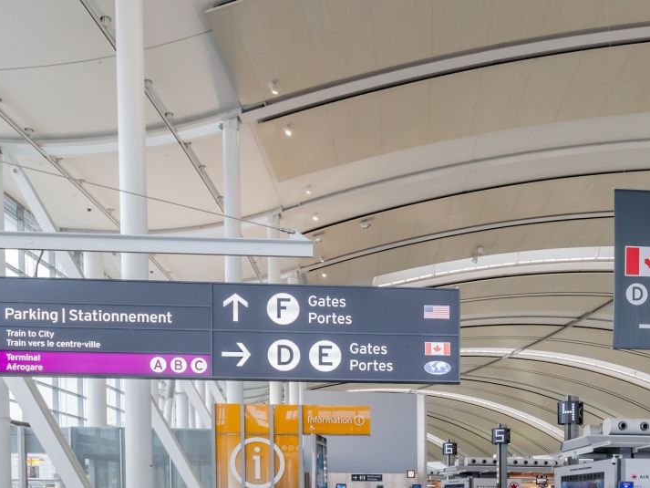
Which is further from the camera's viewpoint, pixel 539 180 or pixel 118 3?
pixel 539 180

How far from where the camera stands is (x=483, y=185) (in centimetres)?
2107

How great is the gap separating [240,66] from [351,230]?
10385 mm

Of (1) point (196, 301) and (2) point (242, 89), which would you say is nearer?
(1) point (196, 301)

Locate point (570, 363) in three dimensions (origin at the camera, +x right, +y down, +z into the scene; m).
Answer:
(11.57, 5.64, 42.78)

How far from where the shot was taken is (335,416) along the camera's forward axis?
20883 mm

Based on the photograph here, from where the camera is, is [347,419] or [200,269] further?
[200,269]

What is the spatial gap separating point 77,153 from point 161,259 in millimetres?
8522

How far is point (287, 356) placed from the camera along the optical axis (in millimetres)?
8106

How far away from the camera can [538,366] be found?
44884 mm

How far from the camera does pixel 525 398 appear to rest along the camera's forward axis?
52.4 meters

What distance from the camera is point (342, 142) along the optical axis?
55.1 feet

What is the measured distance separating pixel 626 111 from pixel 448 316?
9.74 meters

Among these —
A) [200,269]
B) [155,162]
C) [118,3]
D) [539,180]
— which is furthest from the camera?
[200,269]

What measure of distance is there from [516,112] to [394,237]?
8641 millimetres

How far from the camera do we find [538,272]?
29.4 m

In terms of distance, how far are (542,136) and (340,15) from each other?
23.7ft

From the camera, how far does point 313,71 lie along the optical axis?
13.8m

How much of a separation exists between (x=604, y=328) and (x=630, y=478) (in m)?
22.2

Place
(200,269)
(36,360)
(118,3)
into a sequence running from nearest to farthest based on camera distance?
1. (36,360)
2. (118,3)
3. (200,269)

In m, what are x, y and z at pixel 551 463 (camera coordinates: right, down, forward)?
(10.58, 10.24, 42.29)

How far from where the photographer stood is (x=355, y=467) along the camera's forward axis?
88.6ft

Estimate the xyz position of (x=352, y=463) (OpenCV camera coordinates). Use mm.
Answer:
(808, 6483, 27005)
